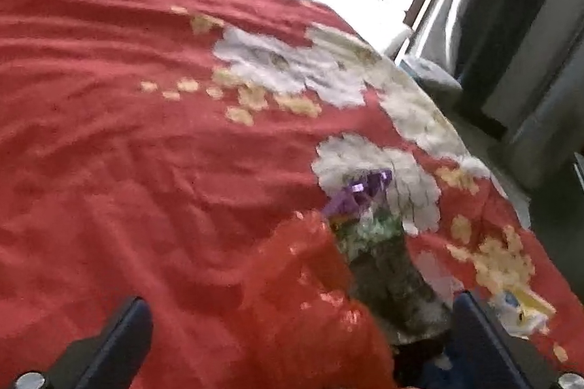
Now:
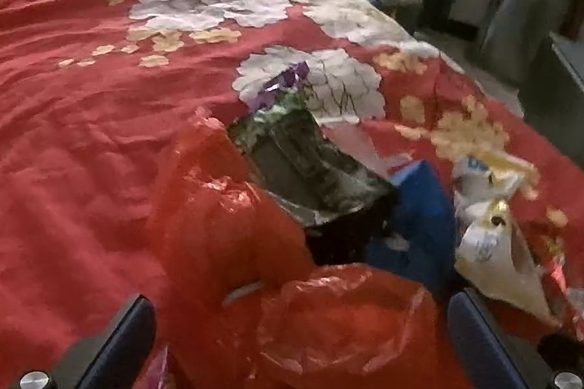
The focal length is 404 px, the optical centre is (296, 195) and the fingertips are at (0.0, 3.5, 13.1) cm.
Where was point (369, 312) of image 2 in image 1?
out of view
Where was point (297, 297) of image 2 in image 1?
out of view
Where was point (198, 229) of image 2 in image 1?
[311, 336]
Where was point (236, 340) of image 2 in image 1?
out of view
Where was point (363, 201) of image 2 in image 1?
[435, 329]
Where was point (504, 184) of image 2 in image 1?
[530, 322]
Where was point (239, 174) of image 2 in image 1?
[344, 287]
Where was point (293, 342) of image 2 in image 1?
out of view
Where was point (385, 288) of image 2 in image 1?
out of view
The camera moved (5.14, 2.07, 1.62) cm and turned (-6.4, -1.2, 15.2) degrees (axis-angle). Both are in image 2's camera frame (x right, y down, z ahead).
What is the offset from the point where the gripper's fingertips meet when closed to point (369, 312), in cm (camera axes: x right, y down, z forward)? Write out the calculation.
Same point in image 1: out of view, so can't triangulate
Estimated depth ≈ 11.3 cm
Right of the camera = (x - centre x) · depth / focal length = (369 - 296) · 11.3 / 404 = 2.0 cm
Down from the camera = (y - centre y) · depth / focal length = (312 - 195) · 11.3 / 404 = 3.3 cm
Offset = (right, down, depth) - fingertips = (2.0, 3.3, 11.3) - (0.0, 3.5, 13.1) = (2.0, -0.2, -1.8) cm
Between the fingers? maybe
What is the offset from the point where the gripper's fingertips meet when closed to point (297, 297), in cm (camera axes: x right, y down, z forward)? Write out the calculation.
Same point in image 1: out of view, so can't triangulate
Estimated depth ≈ 11.7 cm
Right of the camera = (x - centre x) · depth / focal length = (297 - 296) · 11.7 / 404 = 0.0 cm
Down from the camera = (y - centre y) · depth / focal length = (297 - 195) · 11.7 / 404 = 3.0 cm
Offset = (right, down, depth) - fingertips = (0.0, 3.0, 11.7) - (0.0, 3.5, 13.1) = (0.0, -0.5, -1.4) cm
Between the fingers? yes
